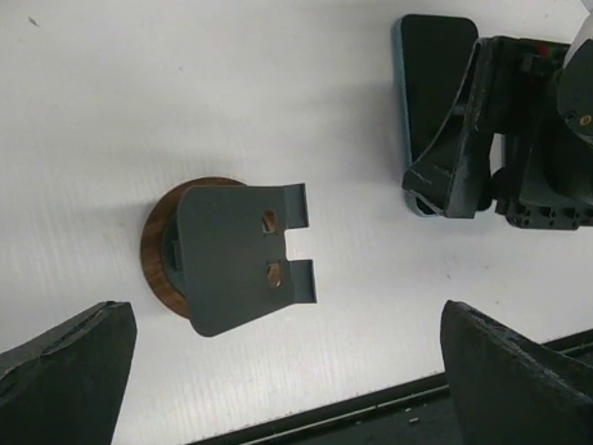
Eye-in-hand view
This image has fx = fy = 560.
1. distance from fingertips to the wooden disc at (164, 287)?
8.3 inches
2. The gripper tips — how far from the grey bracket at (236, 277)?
4.7 inches
